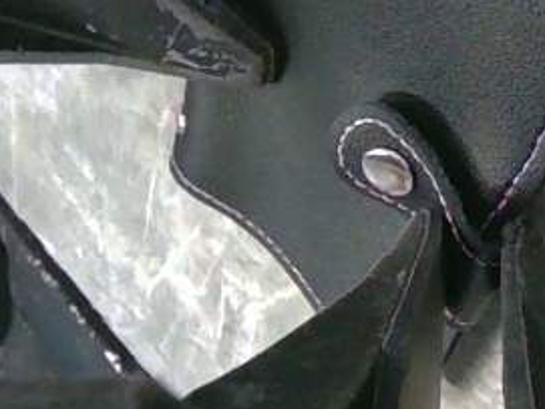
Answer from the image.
I need to know: is point [431, 297] nearer the camera than point [175, 279] is?
Answer:
yes
From this vantage point, how far off is point [270, 146] (cm)? Leave out the unit.
Answer:
17.1
Which one's further back, point [310, 91] or point [27, 266]?
Answer:
point [27, 266]
